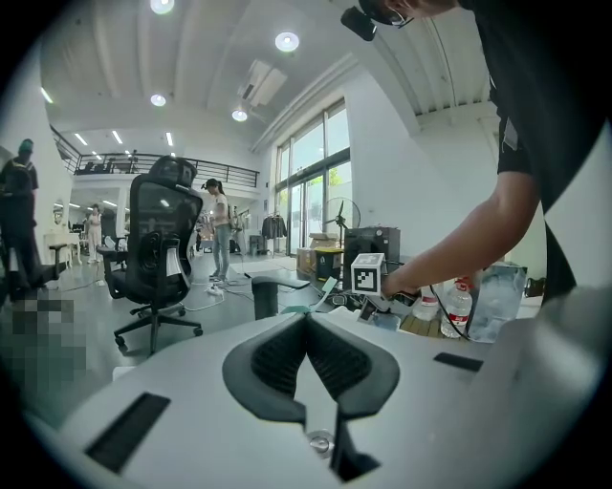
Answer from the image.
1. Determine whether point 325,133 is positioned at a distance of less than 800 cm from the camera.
yes
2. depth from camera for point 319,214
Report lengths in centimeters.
400.6
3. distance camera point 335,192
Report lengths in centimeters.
355.0
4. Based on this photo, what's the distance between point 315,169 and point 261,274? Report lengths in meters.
3.220
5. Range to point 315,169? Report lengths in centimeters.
394.1
